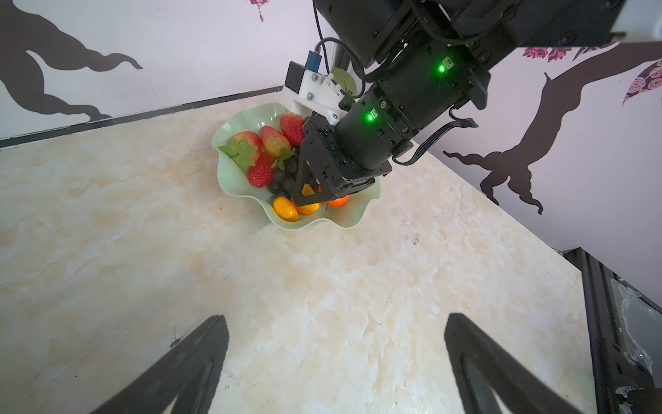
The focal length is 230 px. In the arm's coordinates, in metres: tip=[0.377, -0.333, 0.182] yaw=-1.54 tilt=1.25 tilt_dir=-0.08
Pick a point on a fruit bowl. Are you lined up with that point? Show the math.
Fruit bowl: pixel (263, 115)
Going straight down, the gripper lands at: (278, 389)
Offset right in the picture ≈ -0.079 m
Offset up in the picture ≈ 0.307 m
Picture right, in the arm's axes = (cos(yaw), sin(yaw)) = (cos(-1.54), sin(-1.54)) = (0.031, -1.000)
Picture up, in the arm's axes = (-sin(yaw), cos(yaw)) = (1.000, 0.031)
Move = offset right · picture right + offset up · picture up = -0.079 · (0.031, -1.000) + 0.307 · (1.000, 0.031) = (0.305, 0.089) m
Goal = tip + move = (0.377, -0.333) + (0.305, 0.089) = (0.682, -0.244) m
Length of the move = √(0.305² + 0.089²) = 0.318 m
Lined up (within 0.02 m)? 0.318 ≥ 0.02, so no
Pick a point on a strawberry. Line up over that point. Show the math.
Strawberry: pixel (274, 141)
Going straight down, the gripper lands at: (278, 389)
Offset right in the picture ≈ -0.052 m
Offset up in the picture ≈ 0.241 m
Picture right, in the arm's axes = (cos(yaw), sin(yaw)) = (cos(-1.54), sin(-1.54)) = (0.031, -1.000)
Picture up, in the arm's axes = (-sin(yaw), cos(yaw)) = (1.000, 0.031)
Move = offset right · picture right + offset up · picture up = -0.052 · (0.031, -1.000) + 0.241 · (1.000, 0.031) = (0.239, 0.059) m
Goal = tip + move = (0.377, -0.333) + (0.239, 0.059) = (0.616, -0.274) m
Length of the move = √(0.239² + 0.059²) = 0.246 m
Already lined up (within 0.02 m)? 0.246 ≥ 0.02, so no
